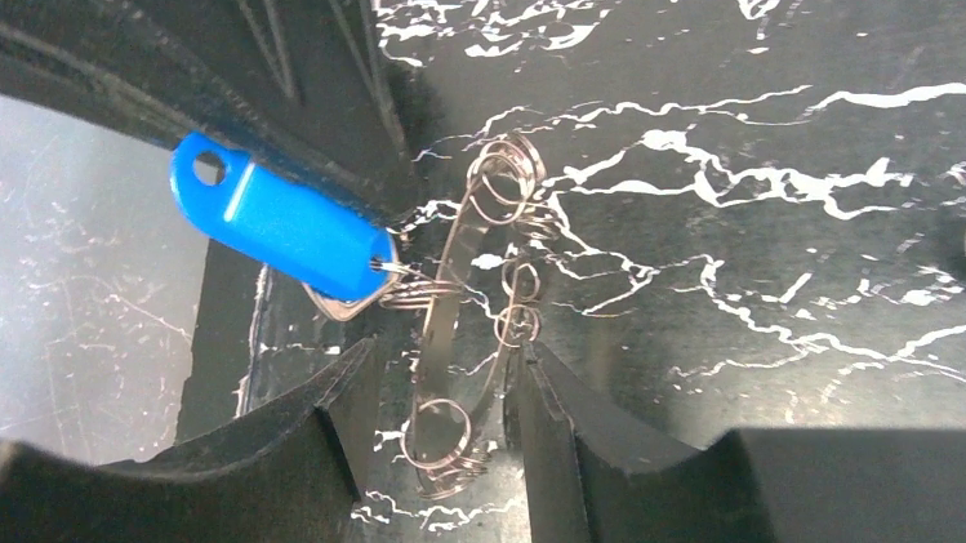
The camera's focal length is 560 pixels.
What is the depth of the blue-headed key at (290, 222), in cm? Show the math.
Actual size ≈ 1.7 cm
Edge pixels: (268, 266), (309, 188)
Apparent size = √((309 - 268)² + (266 - 188)²) = 88 px
Distance = focal length × actual size / apparent size = 560 × 1.7 / 88 = 10.8 cm
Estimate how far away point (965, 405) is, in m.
0.214
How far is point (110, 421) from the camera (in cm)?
38.9
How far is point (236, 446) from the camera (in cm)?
7.6
